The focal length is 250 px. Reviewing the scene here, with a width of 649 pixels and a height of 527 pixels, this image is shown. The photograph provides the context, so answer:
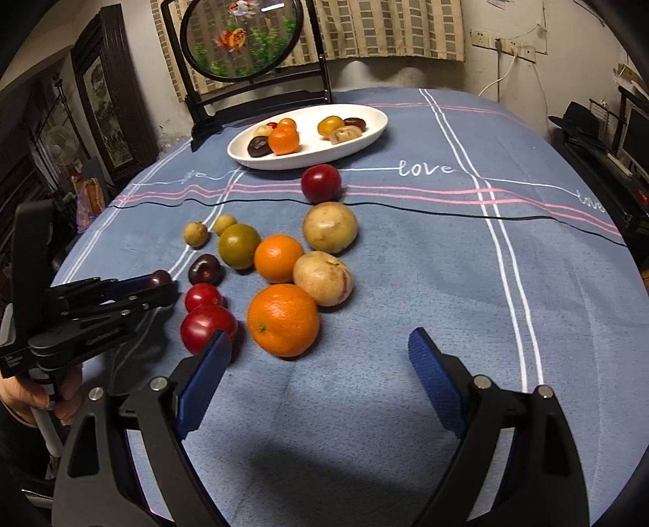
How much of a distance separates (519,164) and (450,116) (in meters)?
0.187

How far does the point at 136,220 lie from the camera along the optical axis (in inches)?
12.88

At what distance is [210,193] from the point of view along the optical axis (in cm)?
31.9

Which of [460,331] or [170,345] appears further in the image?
[170,345]

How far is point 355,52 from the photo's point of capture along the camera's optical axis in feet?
2.548

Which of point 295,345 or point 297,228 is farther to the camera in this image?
point 297,228

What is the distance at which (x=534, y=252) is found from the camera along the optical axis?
15.6 cm

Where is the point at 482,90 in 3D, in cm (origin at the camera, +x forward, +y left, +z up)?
(73.5, -72.3, 78.5)

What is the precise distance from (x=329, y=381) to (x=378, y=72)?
1.197m

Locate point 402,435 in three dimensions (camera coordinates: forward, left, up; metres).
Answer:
(0.107, -0.044, -0.093)

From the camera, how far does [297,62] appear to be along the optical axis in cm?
76.3

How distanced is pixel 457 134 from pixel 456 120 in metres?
0.070

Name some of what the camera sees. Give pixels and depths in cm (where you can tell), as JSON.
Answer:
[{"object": "orange", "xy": [283, 318], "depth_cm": 13.1}, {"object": "round painted screen", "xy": [242, 39]}]

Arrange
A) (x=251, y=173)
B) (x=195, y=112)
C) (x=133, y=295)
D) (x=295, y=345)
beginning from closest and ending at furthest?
(x=295, y=345) < (x=133, y=295) < (x=251, y=173) < (x=195, y=112)

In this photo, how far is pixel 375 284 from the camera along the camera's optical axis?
0.176m

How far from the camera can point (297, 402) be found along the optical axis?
13.0 cm

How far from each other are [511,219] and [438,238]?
85mm

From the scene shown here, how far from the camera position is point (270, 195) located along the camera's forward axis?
28.2cm
